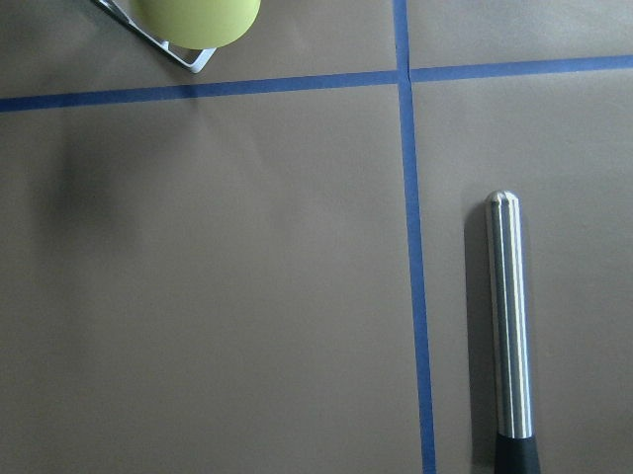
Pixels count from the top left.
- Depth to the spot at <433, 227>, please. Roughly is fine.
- 339 millimetres
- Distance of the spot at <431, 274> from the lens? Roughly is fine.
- 339 millimetres
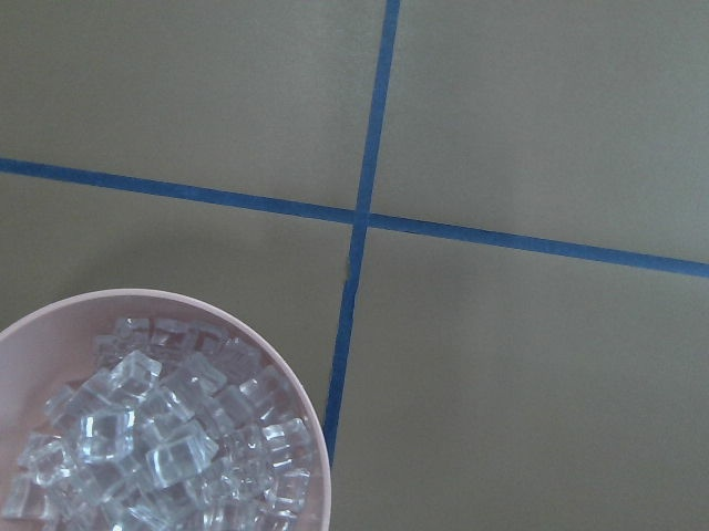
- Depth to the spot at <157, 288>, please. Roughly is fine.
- 354 millimetres
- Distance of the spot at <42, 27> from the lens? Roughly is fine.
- 370 millimetres
